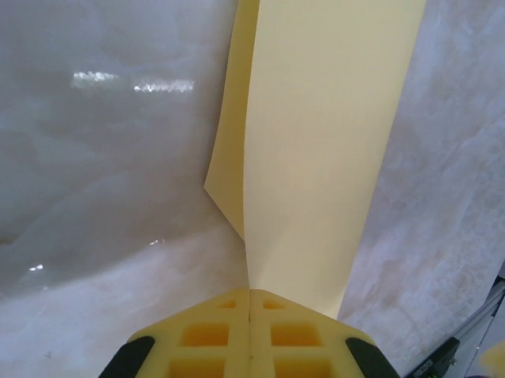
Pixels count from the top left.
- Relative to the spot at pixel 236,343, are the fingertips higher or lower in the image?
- The fingertips are higher in the image.
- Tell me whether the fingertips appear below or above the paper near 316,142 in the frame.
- In the frame, the fingertips are below the paper near 316,142.
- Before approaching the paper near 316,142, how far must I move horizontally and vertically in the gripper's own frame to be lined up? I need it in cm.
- You'd move 2.7 cm to the right and 3.5 cm up.
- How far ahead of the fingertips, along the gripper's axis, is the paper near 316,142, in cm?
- Approx. 5.3 cm.
